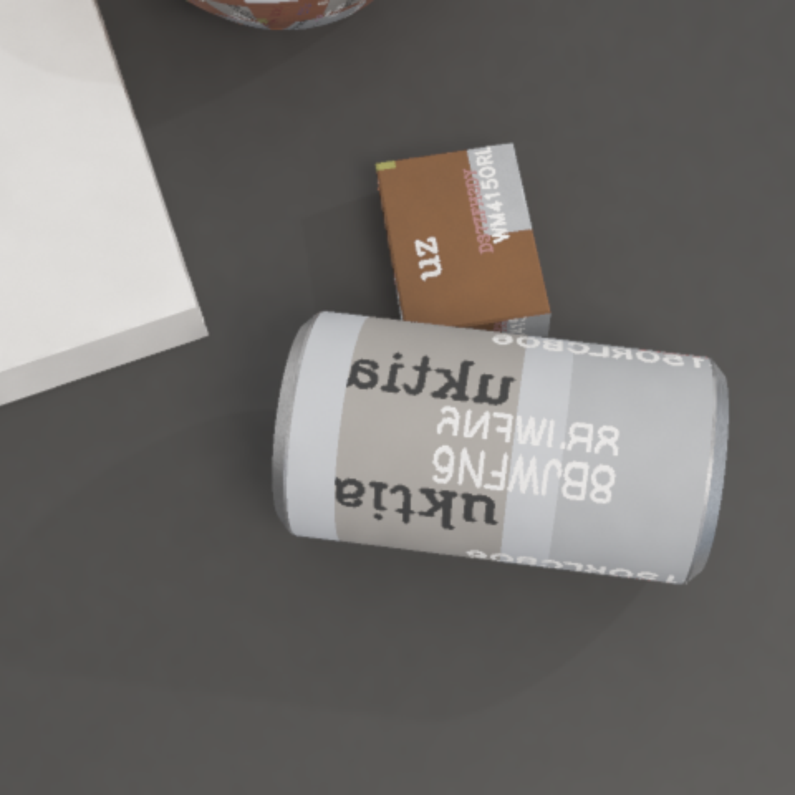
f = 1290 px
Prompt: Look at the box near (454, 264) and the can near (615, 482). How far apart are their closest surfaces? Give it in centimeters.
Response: approximately 0.8 cm

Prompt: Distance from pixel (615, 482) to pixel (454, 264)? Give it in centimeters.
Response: approximately 10.8 cm

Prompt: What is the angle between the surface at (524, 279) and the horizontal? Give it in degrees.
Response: approximately 0 degrees

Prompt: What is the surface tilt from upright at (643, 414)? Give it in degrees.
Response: approximately 86 degrees

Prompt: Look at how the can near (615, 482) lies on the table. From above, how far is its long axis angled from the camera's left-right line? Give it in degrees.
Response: approximately 9 degrees

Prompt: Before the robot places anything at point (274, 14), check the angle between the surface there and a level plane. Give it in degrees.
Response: approximately 66 degrees

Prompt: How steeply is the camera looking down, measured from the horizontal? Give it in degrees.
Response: approximately 67 degrees

